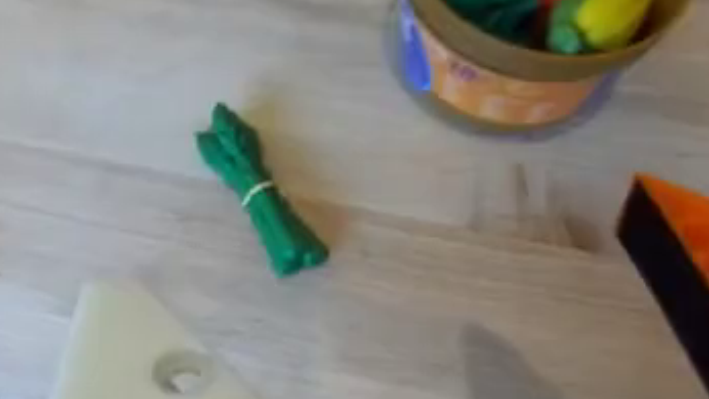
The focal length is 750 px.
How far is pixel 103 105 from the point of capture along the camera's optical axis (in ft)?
1.465

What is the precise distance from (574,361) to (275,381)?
157mm

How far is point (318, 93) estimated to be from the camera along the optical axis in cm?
46.5

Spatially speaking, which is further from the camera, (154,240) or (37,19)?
(37,19)

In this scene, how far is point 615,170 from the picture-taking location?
1.506 ft

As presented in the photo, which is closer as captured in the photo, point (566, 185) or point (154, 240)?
point (154, 240)

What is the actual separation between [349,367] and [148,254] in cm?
12.6

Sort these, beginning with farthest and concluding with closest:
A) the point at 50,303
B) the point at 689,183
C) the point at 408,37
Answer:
the point at 689,183 > the point at 408,37 > the point at 50,303

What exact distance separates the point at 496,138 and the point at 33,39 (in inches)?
11.80

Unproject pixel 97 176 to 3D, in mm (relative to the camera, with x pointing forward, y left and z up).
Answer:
(424, 151, 13)

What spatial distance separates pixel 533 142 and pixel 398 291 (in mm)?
130

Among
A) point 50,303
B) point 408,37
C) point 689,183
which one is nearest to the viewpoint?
point 50,303

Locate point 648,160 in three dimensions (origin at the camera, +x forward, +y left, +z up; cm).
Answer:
(46.4, -17.3, 2.3)

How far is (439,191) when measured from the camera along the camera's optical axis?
1.448 feet

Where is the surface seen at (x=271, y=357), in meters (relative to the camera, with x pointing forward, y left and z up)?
(0.388, 0.044, -0.083)

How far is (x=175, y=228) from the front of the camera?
1.361ft

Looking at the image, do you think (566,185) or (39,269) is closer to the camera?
(39,269)

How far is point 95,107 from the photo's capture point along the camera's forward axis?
445 mm

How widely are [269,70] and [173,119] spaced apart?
0.228 feet

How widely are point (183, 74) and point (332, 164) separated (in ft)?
0.371

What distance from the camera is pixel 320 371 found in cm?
38.8

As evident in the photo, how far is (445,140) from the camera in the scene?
0.458 m

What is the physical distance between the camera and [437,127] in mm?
461
